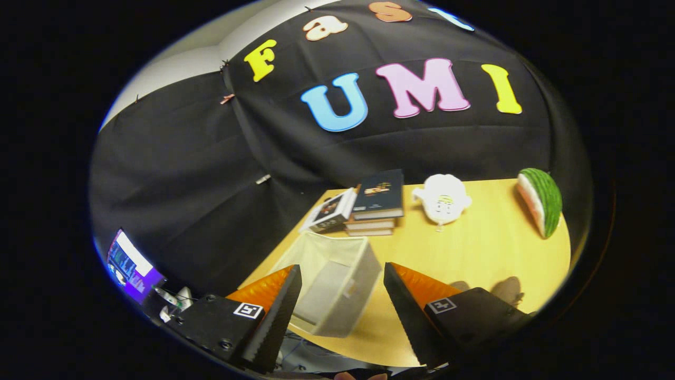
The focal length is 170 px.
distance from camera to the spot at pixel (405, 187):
78 centimeters
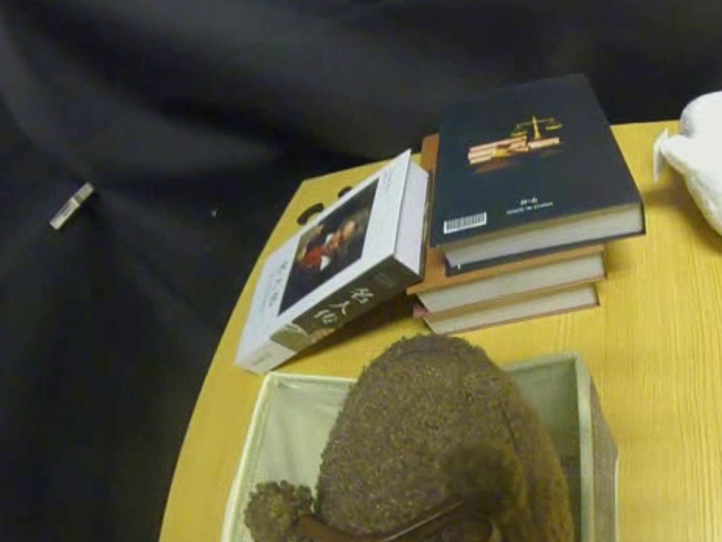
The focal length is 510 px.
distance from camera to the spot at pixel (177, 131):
86 centimeters
